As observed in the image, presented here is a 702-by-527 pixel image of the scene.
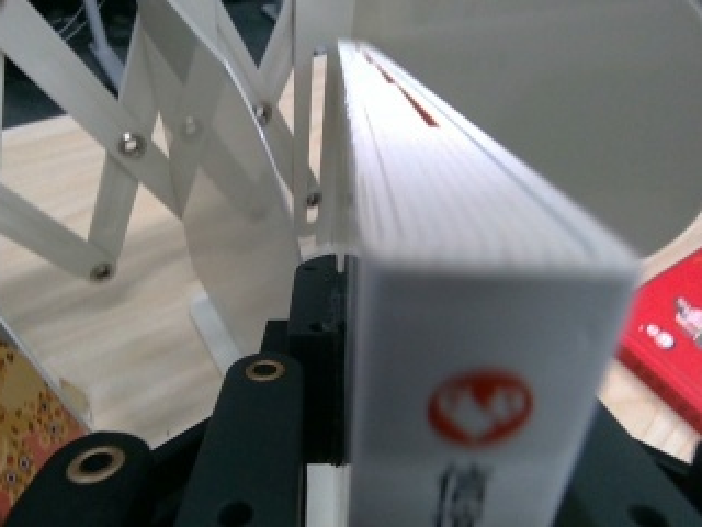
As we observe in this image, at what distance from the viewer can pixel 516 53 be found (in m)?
0.101

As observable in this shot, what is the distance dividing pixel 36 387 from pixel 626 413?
24.7 cm

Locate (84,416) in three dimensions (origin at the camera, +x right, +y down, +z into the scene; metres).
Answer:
(-0.109, 0.062, 0.188)

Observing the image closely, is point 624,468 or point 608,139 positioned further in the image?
point 608,139

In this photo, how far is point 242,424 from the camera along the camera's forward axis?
62 mm

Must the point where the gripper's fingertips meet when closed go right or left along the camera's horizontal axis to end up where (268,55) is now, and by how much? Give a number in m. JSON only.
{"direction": "left", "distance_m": 0.034}

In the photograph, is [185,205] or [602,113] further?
[185,205]

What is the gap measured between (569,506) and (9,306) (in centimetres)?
25.7

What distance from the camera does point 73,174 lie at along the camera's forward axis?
0.293 m

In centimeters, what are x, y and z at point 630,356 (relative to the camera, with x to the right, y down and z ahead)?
(13.5, 4.5, 23.5)

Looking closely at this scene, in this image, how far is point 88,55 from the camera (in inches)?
66.26

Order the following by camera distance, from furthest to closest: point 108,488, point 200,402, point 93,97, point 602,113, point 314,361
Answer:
point 200,402 > point 93,97 > point 602,113 > point 314,361 > point 108,488

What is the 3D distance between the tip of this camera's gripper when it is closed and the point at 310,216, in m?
0.129

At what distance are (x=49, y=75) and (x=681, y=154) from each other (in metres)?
0.169

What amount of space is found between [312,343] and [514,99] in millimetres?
71

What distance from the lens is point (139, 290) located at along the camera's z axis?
23.9 centimetres

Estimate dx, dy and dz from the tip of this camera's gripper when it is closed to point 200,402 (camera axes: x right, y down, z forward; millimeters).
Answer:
(-70, 53, 90)

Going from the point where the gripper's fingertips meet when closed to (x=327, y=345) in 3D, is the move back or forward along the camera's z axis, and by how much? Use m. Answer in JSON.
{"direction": "back", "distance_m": 0.031}

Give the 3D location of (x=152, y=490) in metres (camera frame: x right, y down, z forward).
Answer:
(-0.026, 0.029, 0.060)

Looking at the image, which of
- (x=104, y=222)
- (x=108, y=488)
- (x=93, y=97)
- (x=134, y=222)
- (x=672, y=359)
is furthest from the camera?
(x=134, y=222)

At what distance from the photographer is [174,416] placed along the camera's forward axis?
0.651ft

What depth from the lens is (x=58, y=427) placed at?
0.171m

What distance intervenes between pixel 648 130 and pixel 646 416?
6.61 inches

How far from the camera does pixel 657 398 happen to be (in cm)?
22.9

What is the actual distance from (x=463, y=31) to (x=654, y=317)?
0.670 ft

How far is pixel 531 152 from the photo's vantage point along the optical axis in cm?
11.3
